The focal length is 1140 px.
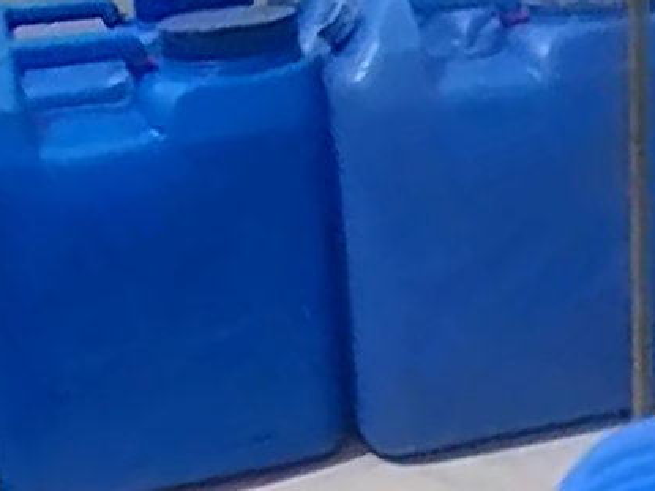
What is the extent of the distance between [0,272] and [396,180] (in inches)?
14.86

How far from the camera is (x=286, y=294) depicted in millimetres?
1137

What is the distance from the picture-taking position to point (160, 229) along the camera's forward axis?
3.493 ft

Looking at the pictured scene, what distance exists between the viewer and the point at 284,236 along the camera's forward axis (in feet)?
3.59

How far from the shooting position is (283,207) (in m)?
1.07

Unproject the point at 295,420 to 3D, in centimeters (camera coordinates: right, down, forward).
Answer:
(-3.3, 18.5, 120.6)

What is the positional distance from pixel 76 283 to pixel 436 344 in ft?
1.14

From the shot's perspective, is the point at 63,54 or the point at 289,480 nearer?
the point at 63,54

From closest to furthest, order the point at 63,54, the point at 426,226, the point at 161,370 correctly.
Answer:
the point at 63,54
the point at 426,226
the point at 161,370

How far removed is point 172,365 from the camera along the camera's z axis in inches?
45.82

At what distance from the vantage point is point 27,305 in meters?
1.10

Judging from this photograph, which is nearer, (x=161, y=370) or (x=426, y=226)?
(x=426, y=226)

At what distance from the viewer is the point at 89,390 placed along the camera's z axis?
3.843ft

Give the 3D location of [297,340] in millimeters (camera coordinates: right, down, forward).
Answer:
(-31, 97, 1169)

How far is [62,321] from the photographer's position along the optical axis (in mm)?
1113

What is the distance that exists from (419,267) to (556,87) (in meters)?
0.21

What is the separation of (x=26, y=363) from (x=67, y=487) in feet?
0.53

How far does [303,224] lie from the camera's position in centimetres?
109.0

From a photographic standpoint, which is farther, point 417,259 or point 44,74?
point 417,259

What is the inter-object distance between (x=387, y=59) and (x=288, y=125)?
112 mm

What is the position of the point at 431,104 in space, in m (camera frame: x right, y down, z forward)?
(0.091, -0.122, 0.995)

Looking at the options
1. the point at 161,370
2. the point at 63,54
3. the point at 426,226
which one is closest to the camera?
the point at 63,54

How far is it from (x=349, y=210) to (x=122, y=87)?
231mm
